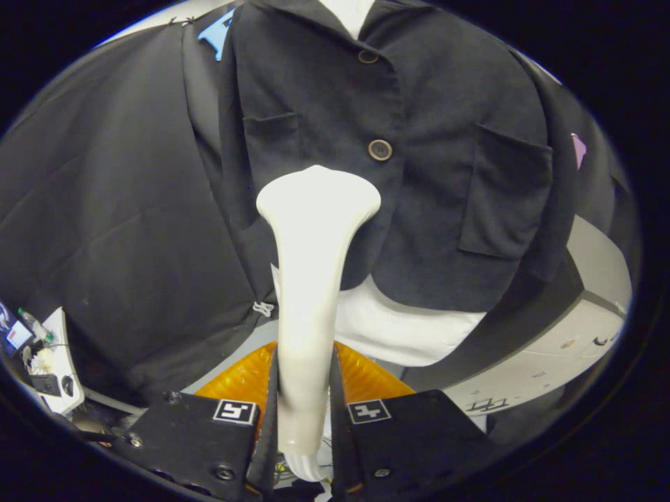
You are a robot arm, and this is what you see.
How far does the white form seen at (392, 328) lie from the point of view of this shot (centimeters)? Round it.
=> Approximately 32 centimeters.
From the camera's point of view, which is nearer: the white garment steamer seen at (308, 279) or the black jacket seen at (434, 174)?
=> That's the white garment steamer.
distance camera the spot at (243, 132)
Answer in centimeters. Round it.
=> Around 25 centimeters.
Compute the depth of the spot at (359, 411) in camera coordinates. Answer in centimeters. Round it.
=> 6 centimeters or so.
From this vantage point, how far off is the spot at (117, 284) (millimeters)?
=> Looks like 580 millimeters.
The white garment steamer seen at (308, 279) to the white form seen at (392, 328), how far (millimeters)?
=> 245 millimeters or so.
